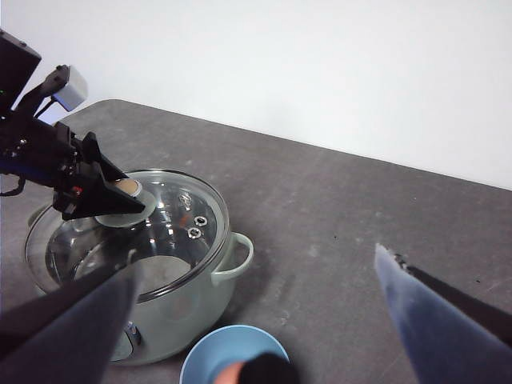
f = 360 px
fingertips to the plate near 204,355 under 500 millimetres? Yes.
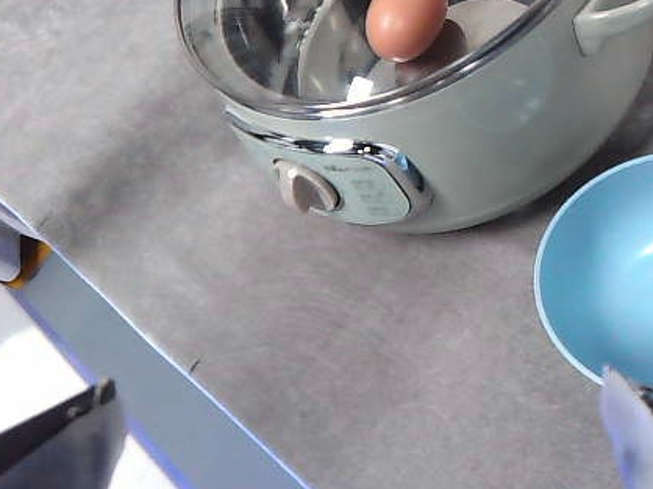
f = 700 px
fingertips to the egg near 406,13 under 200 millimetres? No.
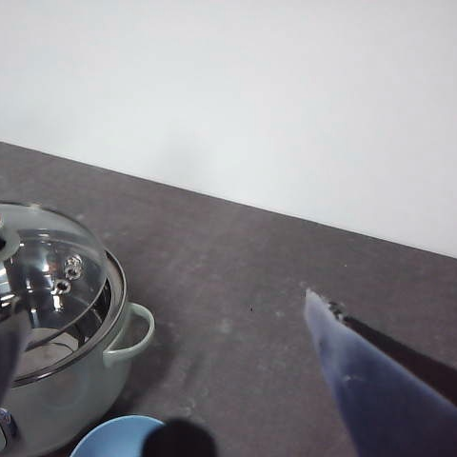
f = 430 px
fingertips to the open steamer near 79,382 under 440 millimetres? Yes.
